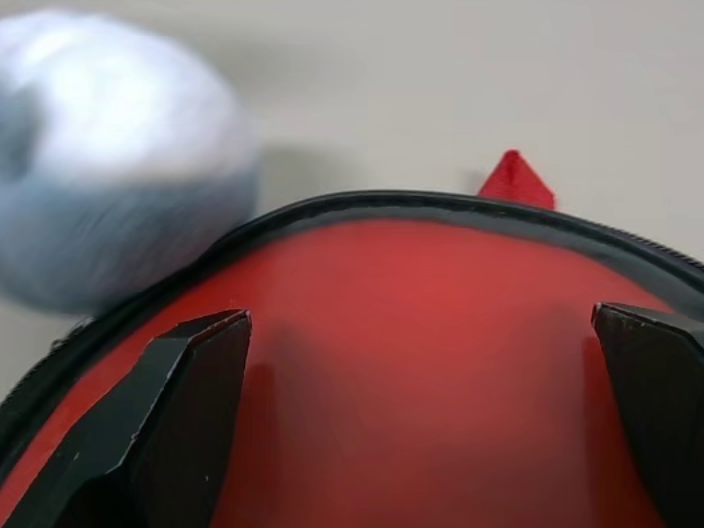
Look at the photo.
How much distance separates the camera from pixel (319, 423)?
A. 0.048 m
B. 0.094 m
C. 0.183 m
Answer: B. 0.094 m
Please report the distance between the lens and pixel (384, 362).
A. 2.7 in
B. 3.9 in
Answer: B. 3.9 in
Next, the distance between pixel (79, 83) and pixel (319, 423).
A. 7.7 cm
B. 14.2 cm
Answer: A. 7.7 cm
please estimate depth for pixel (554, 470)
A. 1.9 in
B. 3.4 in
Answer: B. 3.4 in
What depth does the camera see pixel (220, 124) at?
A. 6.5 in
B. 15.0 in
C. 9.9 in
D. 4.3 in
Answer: D. 4.3 in
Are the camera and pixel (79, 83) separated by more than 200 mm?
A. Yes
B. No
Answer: B. No
